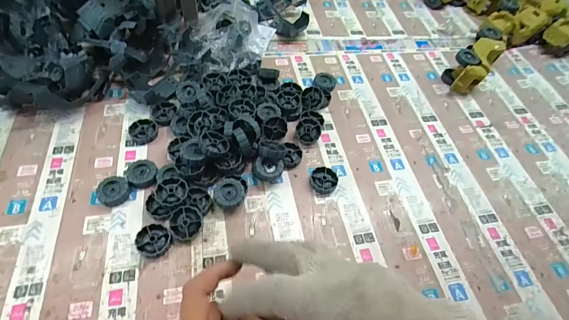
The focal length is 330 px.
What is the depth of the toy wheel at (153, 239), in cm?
39.1
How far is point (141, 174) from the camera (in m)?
0.431
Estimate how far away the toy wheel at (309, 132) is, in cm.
50.8
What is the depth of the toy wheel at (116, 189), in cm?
42.2
